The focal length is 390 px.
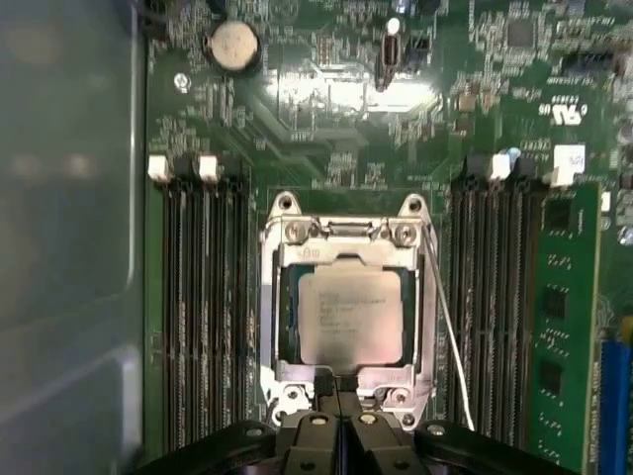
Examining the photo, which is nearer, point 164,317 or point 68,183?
point 68,183

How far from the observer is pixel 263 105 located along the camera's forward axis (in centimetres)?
17.1

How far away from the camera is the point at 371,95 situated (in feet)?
0.557

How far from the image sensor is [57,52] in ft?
0.393

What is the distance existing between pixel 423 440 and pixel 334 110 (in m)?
0.130

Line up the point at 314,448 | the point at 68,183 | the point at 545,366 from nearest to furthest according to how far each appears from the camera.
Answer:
the point at 314,448 → the point at 68,183 → the point at 545,366

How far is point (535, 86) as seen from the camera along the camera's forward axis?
16.8 cm

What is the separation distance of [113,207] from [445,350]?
15.0cm

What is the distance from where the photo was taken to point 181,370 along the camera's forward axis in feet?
0.569

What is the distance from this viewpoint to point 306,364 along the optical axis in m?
0.168

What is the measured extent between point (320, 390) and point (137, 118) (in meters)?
0.138

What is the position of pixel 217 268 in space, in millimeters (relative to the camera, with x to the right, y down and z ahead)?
(-42, 12, 172)

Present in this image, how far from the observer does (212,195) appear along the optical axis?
16.6 centimetres

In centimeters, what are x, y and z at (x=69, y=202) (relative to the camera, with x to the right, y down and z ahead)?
(-8.0, -1.3, 12.7)

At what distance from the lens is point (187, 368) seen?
6.82 inches

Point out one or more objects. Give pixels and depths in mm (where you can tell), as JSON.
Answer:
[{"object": "thin wire locking lever", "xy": [450, 337]}, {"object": "cpu cover", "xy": [285, 317], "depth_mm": 169}]

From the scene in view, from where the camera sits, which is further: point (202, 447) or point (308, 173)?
point (308, 173)

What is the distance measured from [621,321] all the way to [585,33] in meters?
0.125
